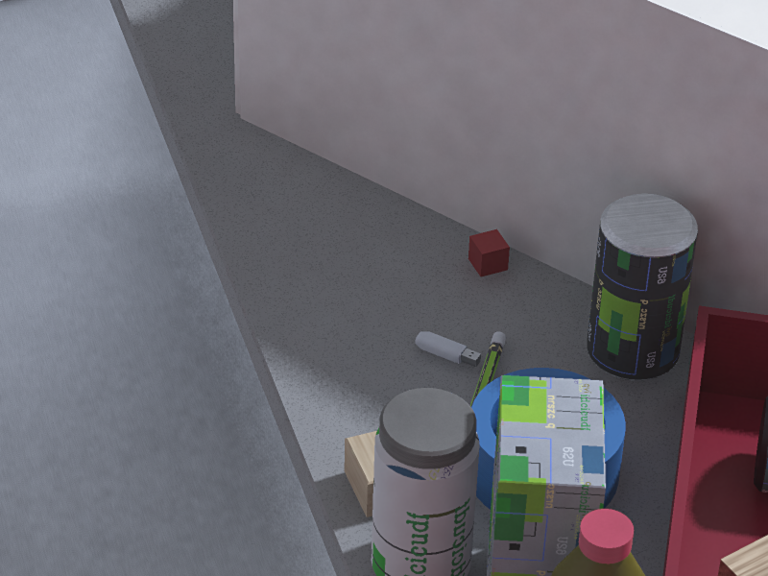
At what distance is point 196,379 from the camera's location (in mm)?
2726

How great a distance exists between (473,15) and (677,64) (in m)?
0.165

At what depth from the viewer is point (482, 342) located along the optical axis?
1664 mm

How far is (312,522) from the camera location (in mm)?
2560

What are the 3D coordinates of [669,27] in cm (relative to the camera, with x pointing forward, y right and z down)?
(153.5, 18.8, -17.2)

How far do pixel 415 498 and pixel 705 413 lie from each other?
284 mm

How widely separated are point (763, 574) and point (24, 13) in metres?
2.062

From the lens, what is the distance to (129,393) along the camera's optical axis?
270.7 cm

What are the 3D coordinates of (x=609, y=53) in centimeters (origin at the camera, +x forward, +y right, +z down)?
(158.0, 15.2, -15.9)

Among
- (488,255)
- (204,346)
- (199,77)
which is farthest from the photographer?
(204,346)

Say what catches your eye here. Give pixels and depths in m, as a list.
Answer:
- plug (446, 348): 1.643 m
- can (640, 286): 1.575 m

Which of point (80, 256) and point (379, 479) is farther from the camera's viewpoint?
point (80, 256)

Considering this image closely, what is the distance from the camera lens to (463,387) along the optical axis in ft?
5.343

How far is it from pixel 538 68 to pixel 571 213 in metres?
0.118

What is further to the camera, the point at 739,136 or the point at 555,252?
the point at 555,252

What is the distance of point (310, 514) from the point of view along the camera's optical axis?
2.569 m

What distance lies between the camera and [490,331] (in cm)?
167.3

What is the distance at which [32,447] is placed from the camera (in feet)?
8.649
